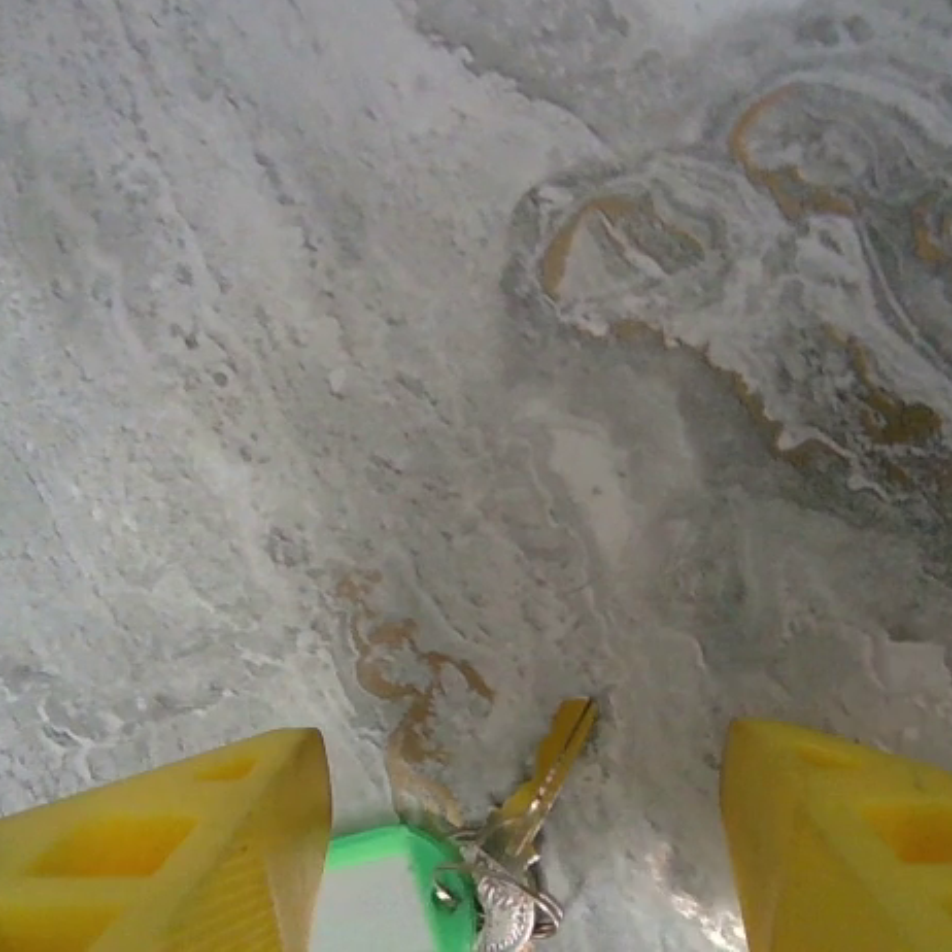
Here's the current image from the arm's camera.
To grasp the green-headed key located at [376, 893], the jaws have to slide left.
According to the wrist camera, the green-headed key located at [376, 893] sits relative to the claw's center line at three centimetres down.
